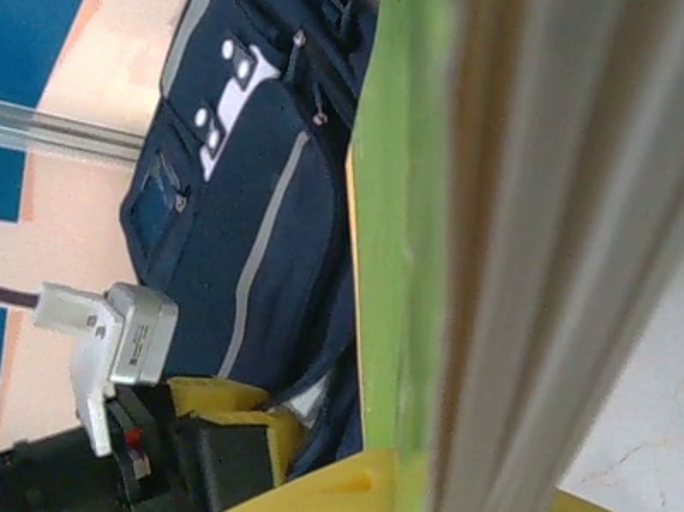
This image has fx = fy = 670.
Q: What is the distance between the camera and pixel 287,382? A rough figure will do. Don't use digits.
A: Four hundred millimetres
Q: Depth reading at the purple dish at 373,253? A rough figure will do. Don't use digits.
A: No purple dish in view
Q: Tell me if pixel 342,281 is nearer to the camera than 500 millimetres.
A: Yes
